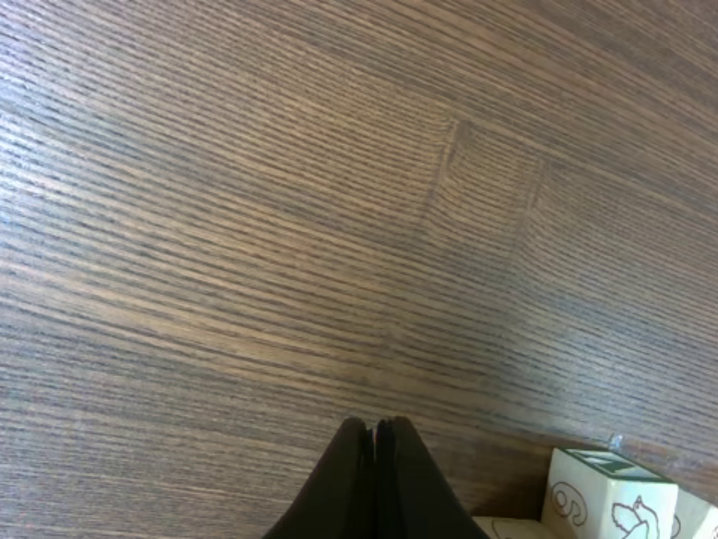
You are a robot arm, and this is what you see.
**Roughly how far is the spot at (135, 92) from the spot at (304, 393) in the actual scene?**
about 10cm

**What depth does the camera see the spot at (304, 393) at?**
about 15cm

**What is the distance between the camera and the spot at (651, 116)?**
about 19cm

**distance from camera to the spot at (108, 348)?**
about 14cm

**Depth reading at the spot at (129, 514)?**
about 14cm

